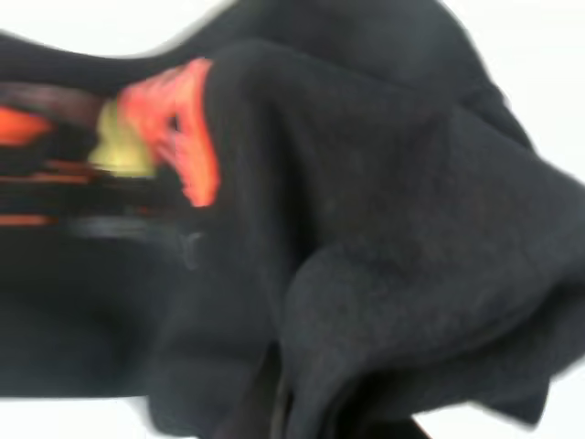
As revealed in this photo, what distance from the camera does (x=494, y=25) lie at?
0.972 feet

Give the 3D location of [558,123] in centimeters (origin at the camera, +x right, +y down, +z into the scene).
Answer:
(14.6, -5.4, 31.1)

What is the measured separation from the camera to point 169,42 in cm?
25.2

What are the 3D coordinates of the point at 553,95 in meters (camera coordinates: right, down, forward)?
(0.142, -0.069, 0.309)

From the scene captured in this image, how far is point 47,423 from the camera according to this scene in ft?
0.816

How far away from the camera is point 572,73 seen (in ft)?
1.025

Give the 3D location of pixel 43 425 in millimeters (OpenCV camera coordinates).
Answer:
(-111, 90, 248)

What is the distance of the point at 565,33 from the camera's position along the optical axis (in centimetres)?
31.0

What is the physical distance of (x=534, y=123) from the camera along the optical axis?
1.019 feet

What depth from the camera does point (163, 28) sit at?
0.825ft

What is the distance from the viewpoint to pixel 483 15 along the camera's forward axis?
0.965ft

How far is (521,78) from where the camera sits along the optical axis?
0.994 ft
